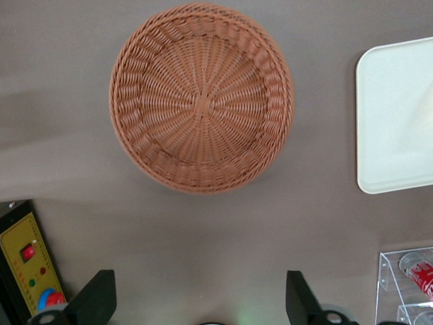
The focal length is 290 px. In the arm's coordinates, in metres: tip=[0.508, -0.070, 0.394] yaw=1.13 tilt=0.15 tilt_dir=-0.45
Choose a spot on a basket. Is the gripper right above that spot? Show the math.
Basket: at (201, 97)
Where the gripper would land: (216, 144)
Error right in the image ≈ -0.025 m
Error up in the image ≈ 0.081 m
Image right, in the arm's axes = (cos(yaw), sin(yaw)) = (cos(1.13), sin(1.13)) = (0.427, 0.904)
Image up, in the arm's axes = (-sin(yaw), cos(yaw)) = (-0.904, 0.427)
Move = error right · image right + error up · image up = -0.025 · (0.427, 0.904) + 0.081 · (-0.904, 0.427) = (-0.084, 0.012) m
Goal = tip + move = (0.508, -0.070) + (-0.084, 0.012) = (0.424, -0.058) m
Distance to move = √((-0.084)² + 0.012²) = 0.085 m
Lined up (within 0.02 m)? 0.085 ≥ 0.02, so no
